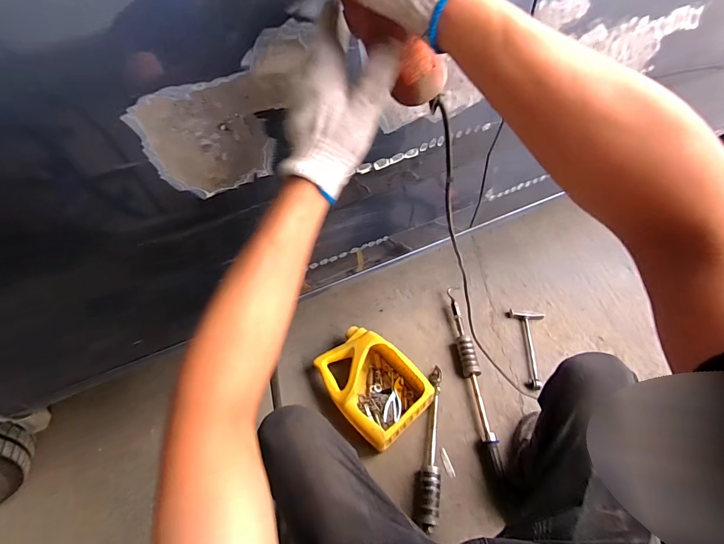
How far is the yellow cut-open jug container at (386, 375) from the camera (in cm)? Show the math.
Edge pixels: (333, 347), (411, 425)
Real size ~ 29.3 cm
Size in the image = sqrt((411 - 333)**2 + (425 - 347)**2) = 110 px
Focal length ~ 370 px
Distance = focal length * real size / size in the image = 370 * 29.3 / 110 = 98.6 cm
